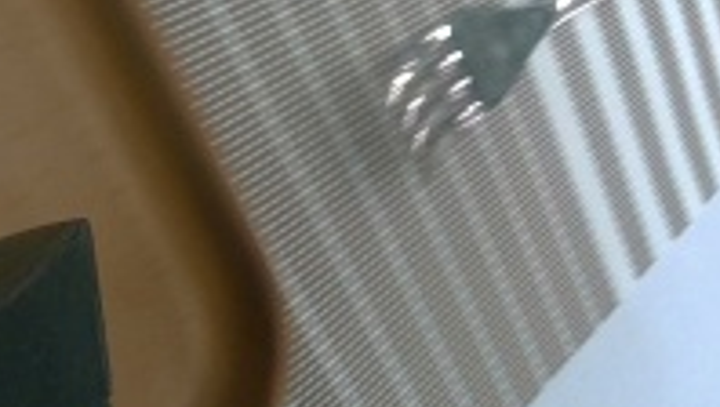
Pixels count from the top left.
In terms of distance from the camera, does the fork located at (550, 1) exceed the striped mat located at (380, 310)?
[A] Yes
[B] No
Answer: [A]
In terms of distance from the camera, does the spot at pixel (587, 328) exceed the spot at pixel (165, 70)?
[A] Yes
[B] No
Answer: [A]
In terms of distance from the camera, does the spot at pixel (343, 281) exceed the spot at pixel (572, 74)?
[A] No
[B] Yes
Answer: [A]
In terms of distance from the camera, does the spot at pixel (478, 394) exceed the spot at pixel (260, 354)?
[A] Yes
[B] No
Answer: [A]
